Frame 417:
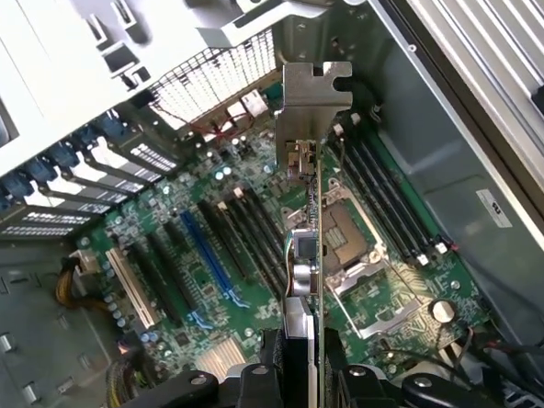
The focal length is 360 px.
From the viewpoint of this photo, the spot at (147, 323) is thirty-five centimetres away.
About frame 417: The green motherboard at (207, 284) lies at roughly thirty-six centimetres from the camera.
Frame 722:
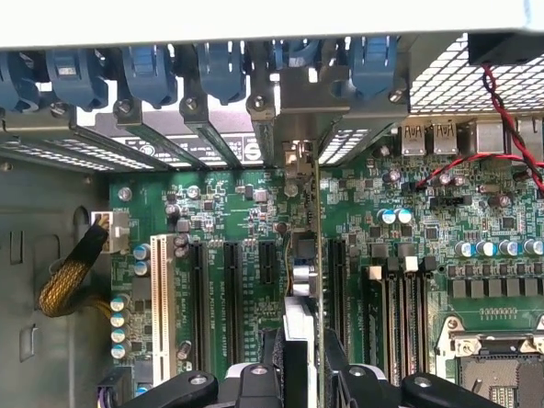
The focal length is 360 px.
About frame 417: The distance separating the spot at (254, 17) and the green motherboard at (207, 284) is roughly twenty-four centimetres.
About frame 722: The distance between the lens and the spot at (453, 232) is twenty-two centimetres.
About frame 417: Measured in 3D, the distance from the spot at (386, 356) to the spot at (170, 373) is twenty-one centimetres.
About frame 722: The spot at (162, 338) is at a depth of twenty centimetres.
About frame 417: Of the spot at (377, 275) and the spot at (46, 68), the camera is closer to the spot at (377, 275).
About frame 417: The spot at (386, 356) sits thirty-four centimetres from the camera.
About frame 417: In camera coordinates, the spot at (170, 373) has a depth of thirty-five centimetres.
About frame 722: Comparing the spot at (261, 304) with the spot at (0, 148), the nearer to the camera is the spot at (0, 148).
